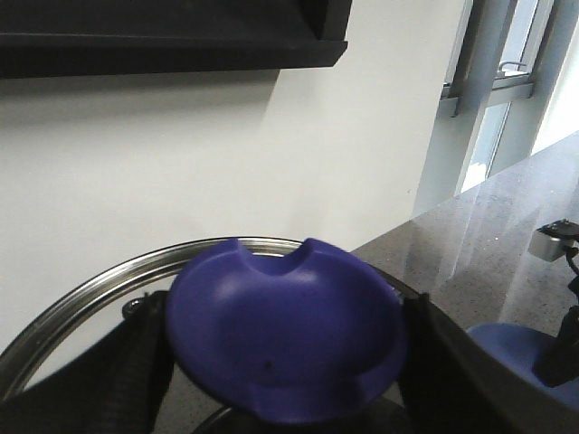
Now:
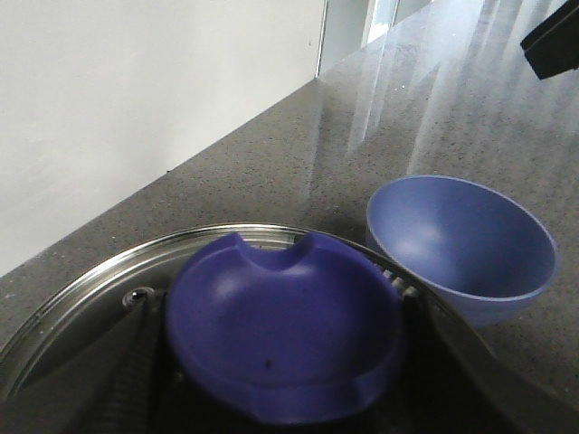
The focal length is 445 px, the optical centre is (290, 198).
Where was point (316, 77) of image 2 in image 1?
[410, 219]
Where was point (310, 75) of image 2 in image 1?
[406, 218]
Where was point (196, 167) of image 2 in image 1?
hidden
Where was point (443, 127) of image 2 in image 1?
[535, 285]
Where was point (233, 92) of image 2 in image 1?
[337, 229]
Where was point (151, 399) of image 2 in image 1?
on the gripper
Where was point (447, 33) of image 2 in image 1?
[545, 190]
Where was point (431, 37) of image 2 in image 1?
[527, 191]
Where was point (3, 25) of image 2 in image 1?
[191, 180]
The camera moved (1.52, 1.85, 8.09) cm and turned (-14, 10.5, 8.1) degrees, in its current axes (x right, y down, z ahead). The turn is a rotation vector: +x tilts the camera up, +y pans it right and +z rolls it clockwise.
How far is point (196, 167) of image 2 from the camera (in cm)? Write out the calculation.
In image 1: hidden, so can't triangulate
Estimated depth ≈ 51.2 cm
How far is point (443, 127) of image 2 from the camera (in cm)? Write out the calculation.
In image 1: (535, 285)
Lens distortion: small
Corrected for the turn = (535, 285) rotated by (14, -10.5, -8.1) degrees = (437, 146)
Shift in y = 146 - 127 = 19 px
Pixels from centre = 146 - 198 = -52 px
Depth = (focal length * move down - pixels from centre * move ahead) / shift = (445 * 1.85 - (-52) * 8.09) / 19 = (823.25 - (-420.68)) / 19 = 1243.93 / 19 = 65.5 cm
